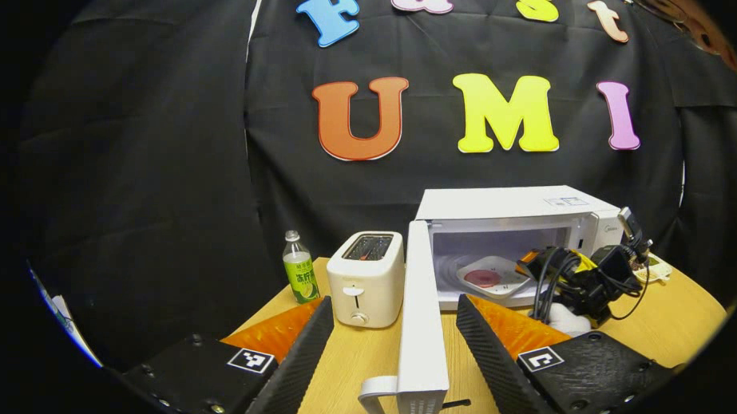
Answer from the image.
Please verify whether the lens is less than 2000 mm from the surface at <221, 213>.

Yes.

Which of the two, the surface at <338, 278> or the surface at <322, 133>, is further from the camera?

The surface at <322, 133>.

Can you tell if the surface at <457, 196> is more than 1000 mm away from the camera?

No.

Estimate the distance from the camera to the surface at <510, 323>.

99 mm.

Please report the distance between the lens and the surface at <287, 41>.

677 mm.

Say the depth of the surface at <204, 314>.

612 mm.

